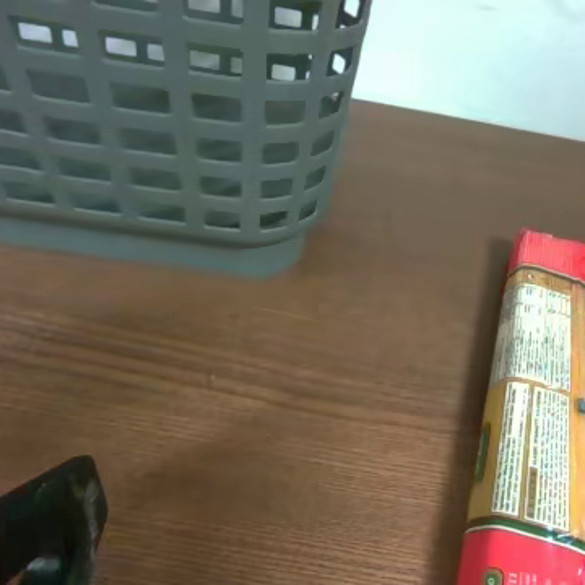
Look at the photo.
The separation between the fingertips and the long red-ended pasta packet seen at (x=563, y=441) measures 183 mm.
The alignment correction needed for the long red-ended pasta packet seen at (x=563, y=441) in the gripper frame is 92 mm to the right and 97 mm down.
